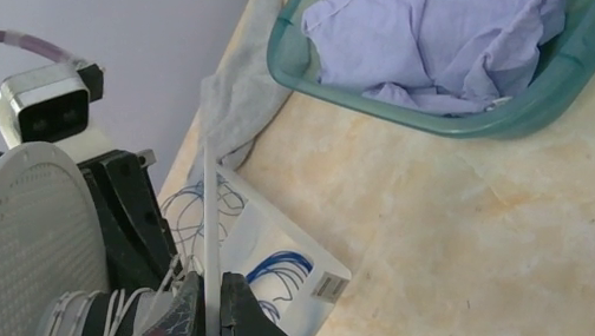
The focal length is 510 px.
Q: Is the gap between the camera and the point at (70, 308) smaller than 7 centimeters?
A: no
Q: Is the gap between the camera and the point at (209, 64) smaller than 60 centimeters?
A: no
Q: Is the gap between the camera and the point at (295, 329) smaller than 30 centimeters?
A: no
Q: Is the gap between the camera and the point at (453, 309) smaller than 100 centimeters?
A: yes
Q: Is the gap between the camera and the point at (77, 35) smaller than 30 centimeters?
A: no
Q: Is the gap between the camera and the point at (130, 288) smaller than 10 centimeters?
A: no
